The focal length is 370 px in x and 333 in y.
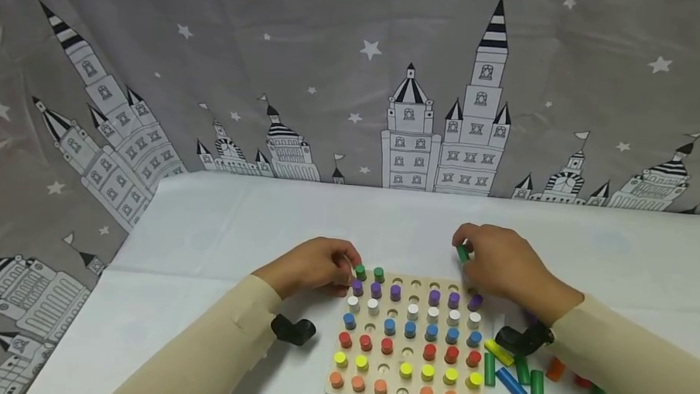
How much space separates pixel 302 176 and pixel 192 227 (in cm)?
21.4

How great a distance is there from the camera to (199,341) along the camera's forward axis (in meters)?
0.36

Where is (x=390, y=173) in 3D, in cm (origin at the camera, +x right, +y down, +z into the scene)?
(7.1, -4.6, 65.3)

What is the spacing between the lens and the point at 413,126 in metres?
0.57

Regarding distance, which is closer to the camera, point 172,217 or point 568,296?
point 568,296

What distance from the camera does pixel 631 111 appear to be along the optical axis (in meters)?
0.47

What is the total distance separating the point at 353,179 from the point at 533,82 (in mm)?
331

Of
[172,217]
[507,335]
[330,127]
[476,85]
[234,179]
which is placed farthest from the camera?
[234,179]

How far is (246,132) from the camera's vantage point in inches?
25.31

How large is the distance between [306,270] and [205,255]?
0.23m

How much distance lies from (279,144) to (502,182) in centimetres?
38.2

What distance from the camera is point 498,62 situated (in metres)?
0.48

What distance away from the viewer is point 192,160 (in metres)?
0.74

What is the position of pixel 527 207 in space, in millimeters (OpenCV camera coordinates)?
(301, 20, 622)

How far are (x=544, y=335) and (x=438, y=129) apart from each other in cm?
34.5

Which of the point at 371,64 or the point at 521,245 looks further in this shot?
the point at 371,64

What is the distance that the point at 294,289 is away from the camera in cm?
45.1

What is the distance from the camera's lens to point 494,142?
56.8 cm

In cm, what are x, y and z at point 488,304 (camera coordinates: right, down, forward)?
(19.0, 16.4, 49.5)

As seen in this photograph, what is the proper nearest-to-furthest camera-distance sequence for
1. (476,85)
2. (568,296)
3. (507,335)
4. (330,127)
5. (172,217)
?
(568,296) < (507,335) < (476,85) < (330,127) < (172,217)

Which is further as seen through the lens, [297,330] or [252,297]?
[297,330]

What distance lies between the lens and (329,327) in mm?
494

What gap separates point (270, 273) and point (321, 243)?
0.09 metres
